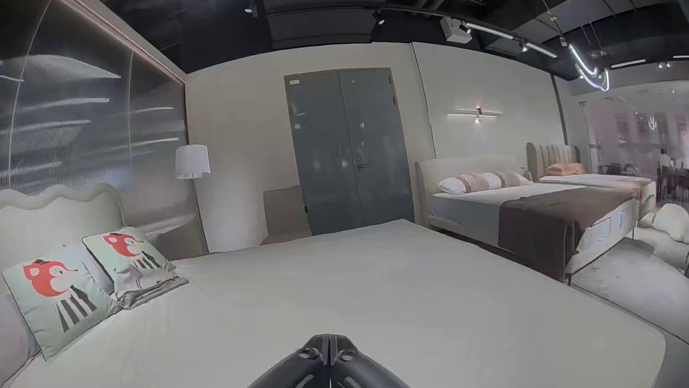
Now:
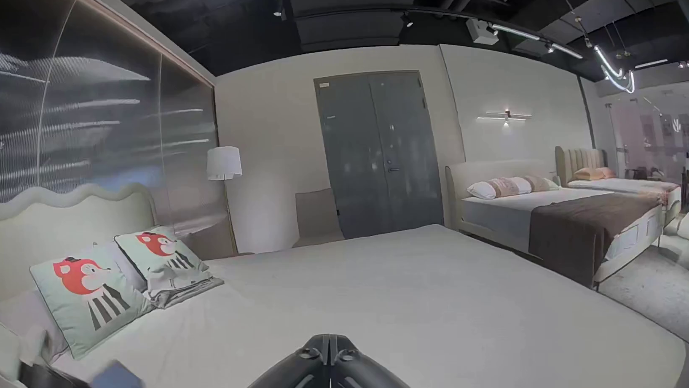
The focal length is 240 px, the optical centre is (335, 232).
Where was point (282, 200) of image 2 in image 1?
[251, 199]
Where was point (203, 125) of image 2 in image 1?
[173, 124]
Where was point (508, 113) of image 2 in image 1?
[479, 110]
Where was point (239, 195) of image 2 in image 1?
[208, 194]
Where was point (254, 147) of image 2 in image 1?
[223, 145]
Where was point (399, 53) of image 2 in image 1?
[371, 51]
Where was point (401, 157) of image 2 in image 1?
[371, 153]
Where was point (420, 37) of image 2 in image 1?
[393, 35]
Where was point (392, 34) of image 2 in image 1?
[365, 32]
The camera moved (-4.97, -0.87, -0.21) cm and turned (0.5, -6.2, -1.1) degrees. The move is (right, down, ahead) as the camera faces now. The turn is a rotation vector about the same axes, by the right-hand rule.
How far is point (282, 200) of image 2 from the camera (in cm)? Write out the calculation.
Match in image 1: (251, 199)
Lens distortion: small
Corrected for the turn = (251, 199) rotated by (-0.5, 6.2, 1.1) degrees = (280, 201)
Shift in x = 280 − 282 = -2 px, too small to triangulate
Estimated depth ≈ 297.2 cm
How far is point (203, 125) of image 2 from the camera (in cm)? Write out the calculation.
Match in image 1: (173, 124)
Lens distortion: too large to triangulate
Estimated depth ≈ 246.5 cm
